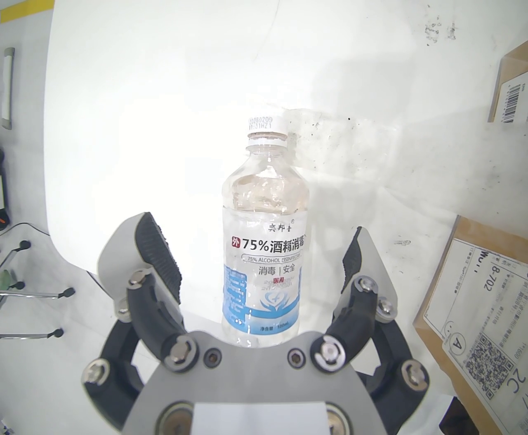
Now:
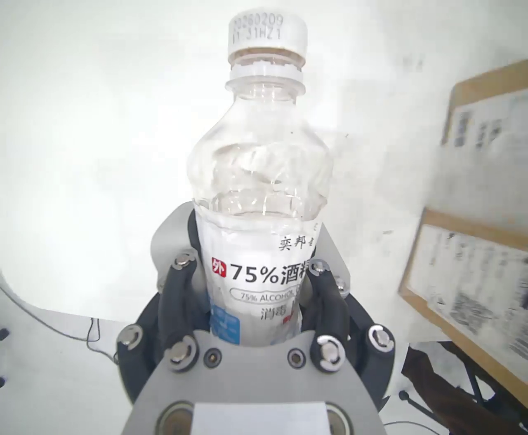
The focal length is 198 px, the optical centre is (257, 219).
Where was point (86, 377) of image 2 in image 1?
hidden
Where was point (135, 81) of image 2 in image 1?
[145, 75]
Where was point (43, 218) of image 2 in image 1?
[77, 191]
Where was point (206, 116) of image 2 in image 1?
[199, 104]
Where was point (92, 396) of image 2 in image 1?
hidden
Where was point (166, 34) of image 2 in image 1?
[170, 31]
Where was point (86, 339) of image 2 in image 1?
hidden
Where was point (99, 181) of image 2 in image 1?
[115, 163]
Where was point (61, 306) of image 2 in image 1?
[85, 266]
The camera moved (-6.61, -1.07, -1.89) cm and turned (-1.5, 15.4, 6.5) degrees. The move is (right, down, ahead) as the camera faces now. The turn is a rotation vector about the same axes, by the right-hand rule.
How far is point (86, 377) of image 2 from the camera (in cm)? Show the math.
Same point in image 1: hidden, so can't triangulate
Estimated depth ≈ 96.5 cm
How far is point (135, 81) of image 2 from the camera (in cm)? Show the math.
Same point in image 1: (145, 75)
Lens distortion: too large to triangulate
Estimated depth ≈ 16.5 cm
